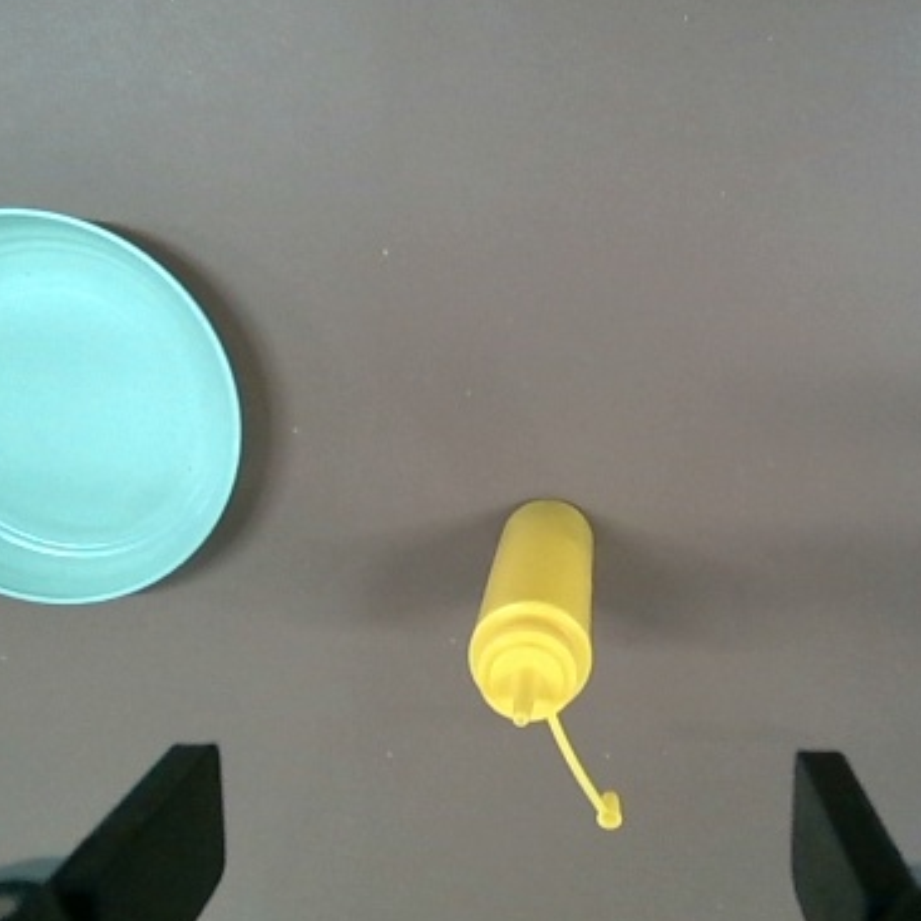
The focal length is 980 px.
<question>Tell me the sideways offset of the green plate seen at [39, 393] relative to the end effector. (Unit: cm)</question>
<answer>Roughly 26.0 cm to the left.</answer>
<question>Figure out the distance from the fingertips to the yellow bottle seen at [532, 658]. (Unit: cm)</question>
<answer>roughly 20.4 cm</answer>
<question>From where this photo was taken, how far away is the green plate seen at [39, 393]? (Unit: cm)</question>
<answer>The green plate seen at [39, 393] sits about 49.0 cm away.</answer>
